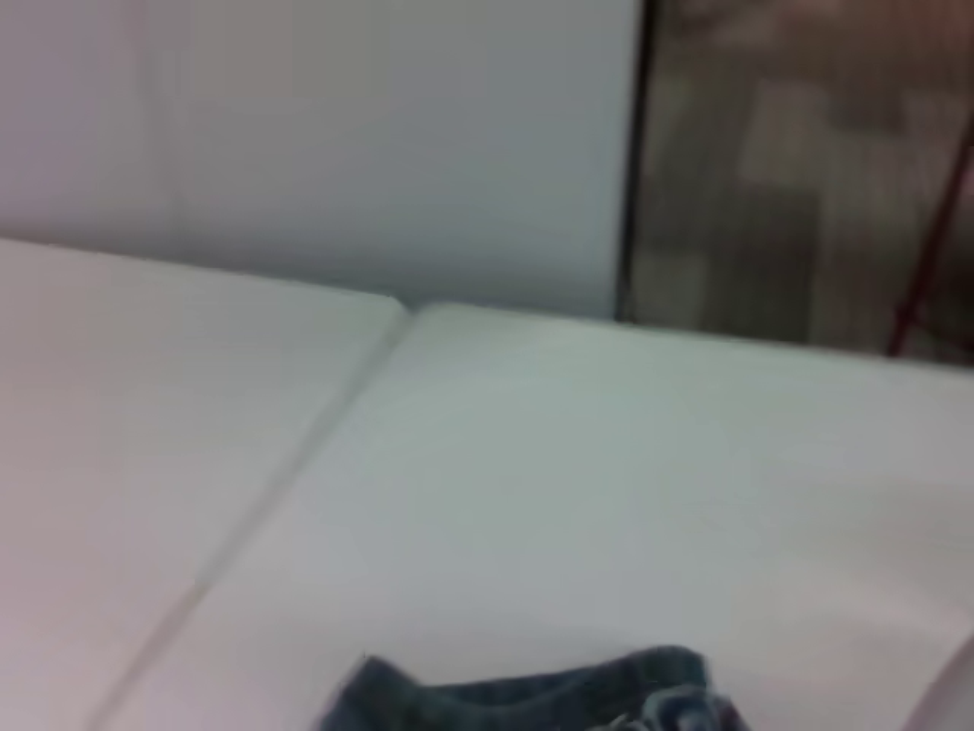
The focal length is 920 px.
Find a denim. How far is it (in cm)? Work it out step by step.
Location: (655, 689)
Edge pixels: (343, 689), (708, 689)
Size in the image = 708 - 343 = 365 px
True size ≈ 16.4 cm
Distance = focal length × true size / size in the image = 920 × 16.4 / 365 = 41.3 cm
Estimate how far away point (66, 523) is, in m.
0.557
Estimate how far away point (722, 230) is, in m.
2.088
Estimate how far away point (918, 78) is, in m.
2.712
